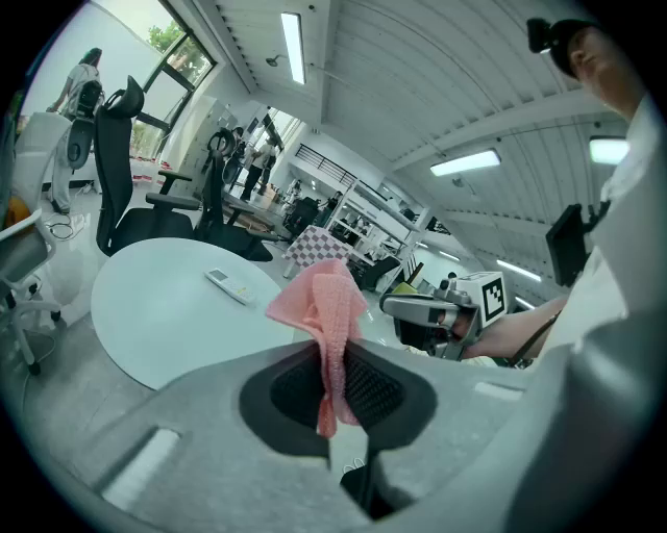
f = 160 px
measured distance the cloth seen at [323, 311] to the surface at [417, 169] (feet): 12
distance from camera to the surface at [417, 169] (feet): 9
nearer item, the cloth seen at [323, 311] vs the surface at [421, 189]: cloth seen at [323, 311]
